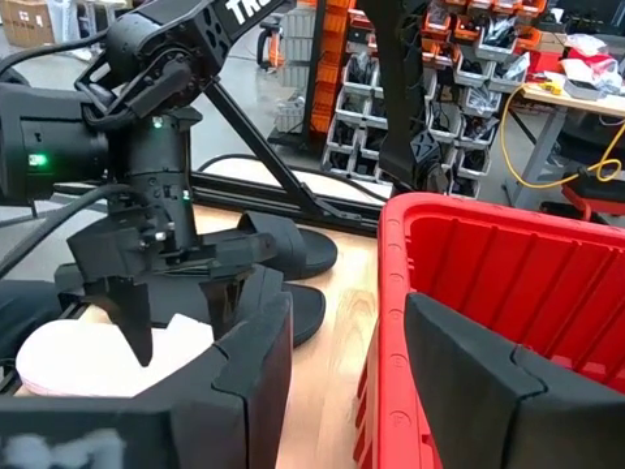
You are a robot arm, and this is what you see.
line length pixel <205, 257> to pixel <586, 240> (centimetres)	30
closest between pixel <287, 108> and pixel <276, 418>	pixel <276, 418>
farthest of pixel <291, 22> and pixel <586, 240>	pixel <291, 22>
